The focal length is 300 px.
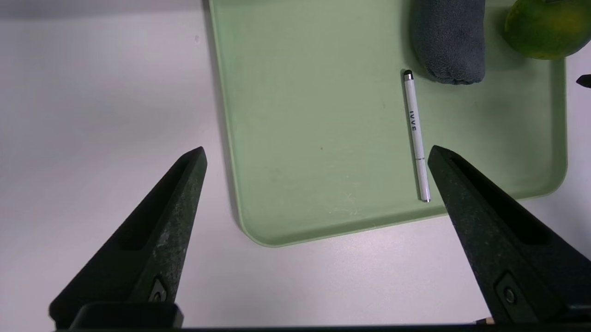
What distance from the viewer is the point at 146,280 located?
0.069 meters

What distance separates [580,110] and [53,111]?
56.0cm

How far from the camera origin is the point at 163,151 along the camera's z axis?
27.1cm

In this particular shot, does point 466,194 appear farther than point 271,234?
No

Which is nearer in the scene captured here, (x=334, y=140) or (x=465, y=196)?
(x=465, y=196)

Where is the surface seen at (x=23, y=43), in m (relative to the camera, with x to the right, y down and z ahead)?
(-0.223, -0.100, 0.244)

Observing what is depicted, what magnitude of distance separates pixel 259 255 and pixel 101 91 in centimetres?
20.7

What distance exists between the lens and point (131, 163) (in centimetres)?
26.7

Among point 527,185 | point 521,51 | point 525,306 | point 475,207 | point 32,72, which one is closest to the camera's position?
point 525,306

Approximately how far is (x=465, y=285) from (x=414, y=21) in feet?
0.982

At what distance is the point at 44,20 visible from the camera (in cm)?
24.6

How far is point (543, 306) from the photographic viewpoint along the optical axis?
0.215 ft

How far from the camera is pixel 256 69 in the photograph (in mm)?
280

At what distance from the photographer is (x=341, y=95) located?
29.7 cm

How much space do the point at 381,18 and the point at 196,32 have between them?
18.1cm

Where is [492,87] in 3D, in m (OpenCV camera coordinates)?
(0.222, -0.085, 0.328)

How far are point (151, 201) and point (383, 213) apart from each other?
0.269m

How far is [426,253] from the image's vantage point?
331 millimetres

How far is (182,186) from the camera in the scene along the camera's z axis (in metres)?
0.096

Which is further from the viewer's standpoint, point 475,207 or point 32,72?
point 32,72

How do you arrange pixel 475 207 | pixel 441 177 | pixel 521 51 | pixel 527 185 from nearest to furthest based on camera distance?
1. pixel 475 207
2. pixel 441 177
3. pixel 521 51
4. pixel 527 185

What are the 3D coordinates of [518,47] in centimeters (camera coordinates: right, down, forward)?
(23.8, -12.3, 31.1)

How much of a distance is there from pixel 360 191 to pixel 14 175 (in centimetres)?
31.3
